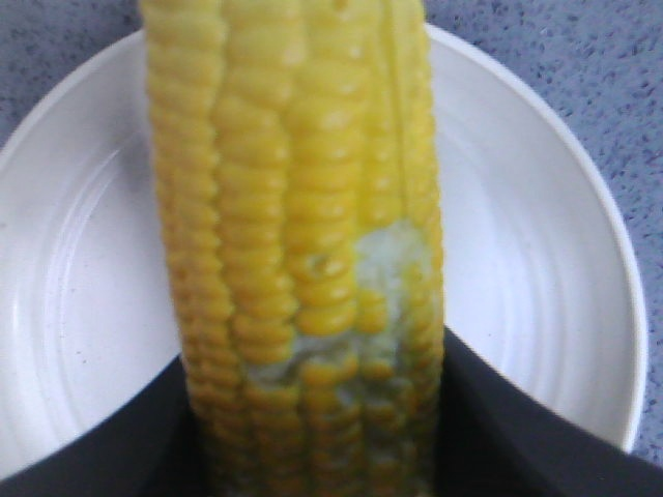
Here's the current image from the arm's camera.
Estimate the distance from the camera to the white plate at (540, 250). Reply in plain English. The white plate at (540, 250) sits about 15.4 centimeters away.
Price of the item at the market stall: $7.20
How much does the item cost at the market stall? $7.20
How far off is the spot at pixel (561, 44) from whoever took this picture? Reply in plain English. Roughly 16.2 centimeters.
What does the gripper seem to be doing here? It seems to be holding an ear of corn over a plate, either picking it up or putting it down.
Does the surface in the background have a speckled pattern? Yes, the background surface is speckled.
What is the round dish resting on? The white plate is resting on a speckled blue-grey surface.
